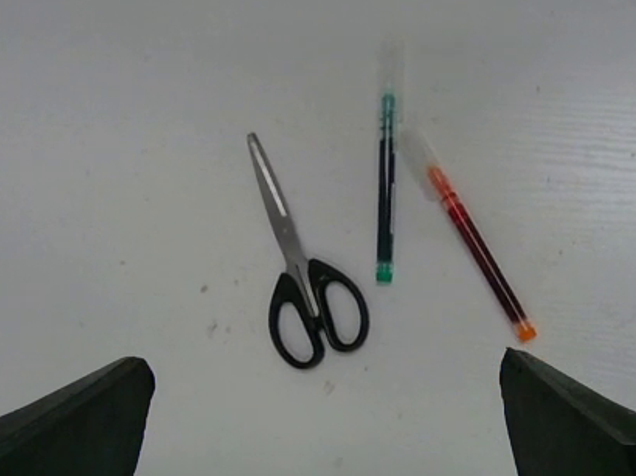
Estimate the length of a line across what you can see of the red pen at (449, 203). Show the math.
Actual size ≈ 14.1 cm
Opposite edges: (404, 131), (534, 337)
Size in the image = √((534 - 404)² + (337 - 131)²) = 244 px
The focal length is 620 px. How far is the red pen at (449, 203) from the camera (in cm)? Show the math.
Depth = focal length · actual size / size in the image = 620 · 14.1 / 244 = 35.8 cm
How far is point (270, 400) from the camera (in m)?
0.386
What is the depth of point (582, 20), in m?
0.334
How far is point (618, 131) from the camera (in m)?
0.326
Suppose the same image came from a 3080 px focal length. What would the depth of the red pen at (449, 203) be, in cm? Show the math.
Depth = focal length · actual size / size in the image = 3080 · 14.1 / 244 = 178.0 cm
